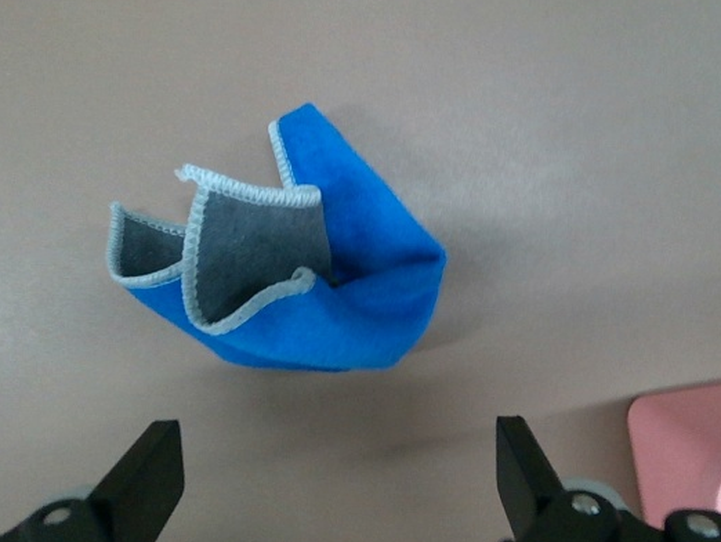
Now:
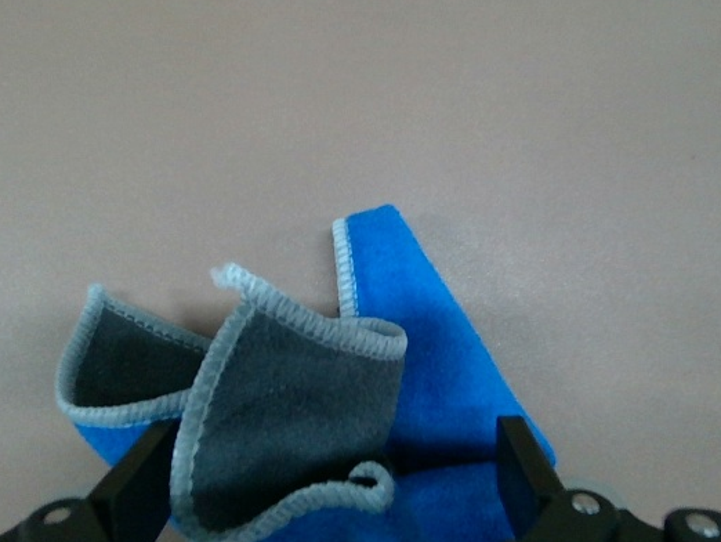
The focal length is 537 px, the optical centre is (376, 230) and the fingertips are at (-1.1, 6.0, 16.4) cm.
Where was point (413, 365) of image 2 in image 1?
[339, 212]
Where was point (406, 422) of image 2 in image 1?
[342, 251]
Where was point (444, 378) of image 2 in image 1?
[361, 216]
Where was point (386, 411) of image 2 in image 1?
[316, 241]
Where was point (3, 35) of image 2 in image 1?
out of view
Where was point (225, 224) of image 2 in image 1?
[197, 144]
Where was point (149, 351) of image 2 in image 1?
[164, 244]
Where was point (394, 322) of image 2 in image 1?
[316, 185]
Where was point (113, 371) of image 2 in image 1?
[143, 257]
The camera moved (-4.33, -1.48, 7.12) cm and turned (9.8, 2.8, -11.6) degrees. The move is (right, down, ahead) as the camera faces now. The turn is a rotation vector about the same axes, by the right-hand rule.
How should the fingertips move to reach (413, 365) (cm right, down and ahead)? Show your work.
Match in image 1: (339, 212)
Lens distortion: small
Without the rotation = (339, 212) rotated by (-9.8, -2.8, 11.6) degrees = (307, 294)
Shift in x = 307 - 413 = -106 px
Pixels from centre = 307 - 376 = -69 px
Depth = (focal length * move right - pixels from centre * move ahead) / shift = (537 * (-4.33) - (-69) * 7.12) / (-106) = (-2325.21 - (-491.28)) / (-106) = -1833.93 / (-106) = 17.3 cm
Right of the camera = (x - centre x) * depth / focal length = (413 - 376) * 17.3 / 537 = 1.2 cm
Down from the camera = (y - centre y) * depth / focal length = (365 - 230) * 17.3 / 537 = 4.3 cm
From the fingertips = (right, down, depth) - fingertips = (1.2, 4.3, 17.3) - (-1.1, 6.0, 16.4) = (2.3, -1.7, 0.9) cm
Between the fingers? maybe
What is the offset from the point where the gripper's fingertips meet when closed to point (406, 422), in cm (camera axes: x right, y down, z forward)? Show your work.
Match in image 1: (342, 251)
Lens distortion: small
Without the rotation = (342, 251) rotated by (-9.8, -2.8, 11.6) degrees = (302, 334)
Shift in x = 302 - 406 = -104 px
Pixels from centre = 302 - 376 = -74 px
Depth = (focal length * move right - pixels from centre * move ahead) / shift = (537 * (-4.33) - (-74) * 7.12) / (-104) = (-2325.21 - (-526.88)) / (-104) = -1798.33 / (-104) = 17.3 cm
Right of the camera = (x - centre x) * depth / focal length = (406 - 376) * 17.3 / 537 = 1.0 cm
Down from the camera = (y - centre y) * depth / focal length = (422 - 230) * 17.3 / 537 = 6.2 cm
From the fingertips = (right, down, depth) - fingertips = (1.0, 6.2, 17.3) - (-1.1, 6.0, 16.4) = (2.1, 0.2, 0.9) cm
Between the fingers? maybe
